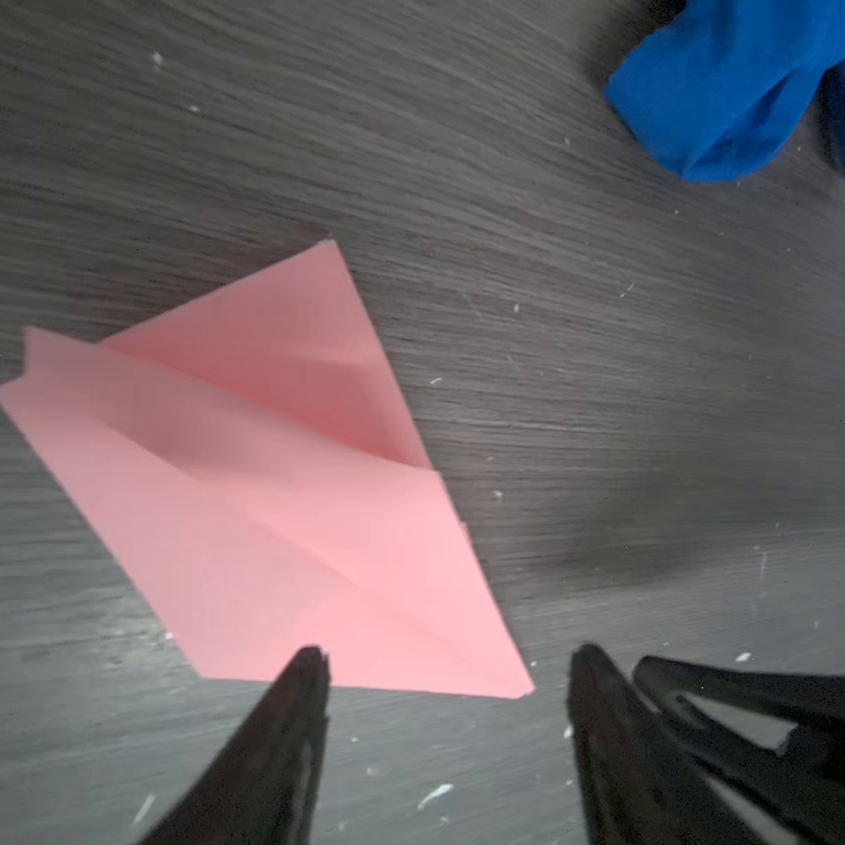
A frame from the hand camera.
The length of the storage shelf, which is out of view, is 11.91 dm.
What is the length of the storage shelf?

11.91 dm

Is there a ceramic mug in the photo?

No, there is no ceramic mug in the photo.

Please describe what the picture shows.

A folded piece of pink paper lies on a dark, wood-grained surface, with blue fabric in the upper right corner and black gripper parts along the lower edge.

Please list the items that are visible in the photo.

Folded pink paper, blue fabric, black gripper parts

Compute the distance from the fingertips to the plane at pixel (264, 498). Answer in m.

0.087 m.

